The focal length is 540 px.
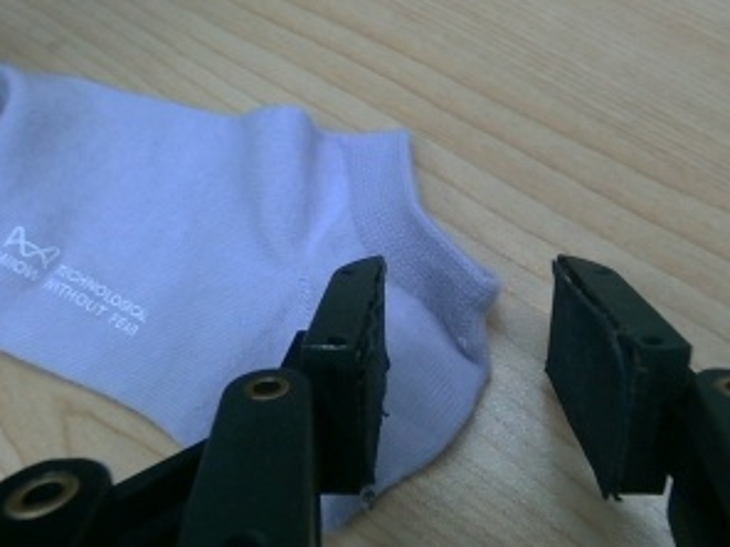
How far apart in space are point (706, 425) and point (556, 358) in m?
0.046

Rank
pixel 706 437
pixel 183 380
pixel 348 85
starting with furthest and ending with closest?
1. pixel 348 85
2. pixel 183 380
3. pixel 706 437

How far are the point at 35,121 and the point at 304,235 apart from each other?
0.091m

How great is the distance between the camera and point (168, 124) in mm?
160

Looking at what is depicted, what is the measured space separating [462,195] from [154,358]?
3.22 inches

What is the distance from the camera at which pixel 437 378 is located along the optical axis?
0.340ft

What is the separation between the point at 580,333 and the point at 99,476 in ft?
0.219

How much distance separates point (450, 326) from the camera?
0.342 ft

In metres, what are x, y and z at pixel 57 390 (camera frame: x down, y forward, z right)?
(0.027, 0.132, -0.070)

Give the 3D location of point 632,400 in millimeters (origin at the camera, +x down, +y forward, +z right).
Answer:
(17, 68, 36)

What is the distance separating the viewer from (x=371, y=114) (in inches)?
5.88

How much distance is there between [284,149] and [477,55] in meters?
0.063

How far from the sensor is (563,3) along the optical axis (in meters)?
0.154

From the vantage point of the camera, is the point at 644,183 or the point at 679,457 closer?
the point at 679,457

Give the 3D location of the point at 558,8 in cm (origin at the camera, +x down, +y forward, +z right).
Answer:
(-7.9, 15.3, 5.8)

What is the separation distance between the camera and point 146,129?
0.160 meters

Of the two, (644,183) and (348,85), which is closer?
(644,183)

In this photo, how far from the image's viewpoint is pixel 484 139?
0.138 meters

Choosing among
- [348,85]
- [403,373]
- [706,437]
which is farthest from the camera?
[348,85]

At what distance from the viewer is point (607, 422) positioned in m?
0.074

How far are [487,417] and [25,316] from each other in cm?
11.1

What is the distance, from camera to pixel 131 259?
5.53 inches

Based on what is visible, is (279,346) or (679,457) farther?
(279,346)
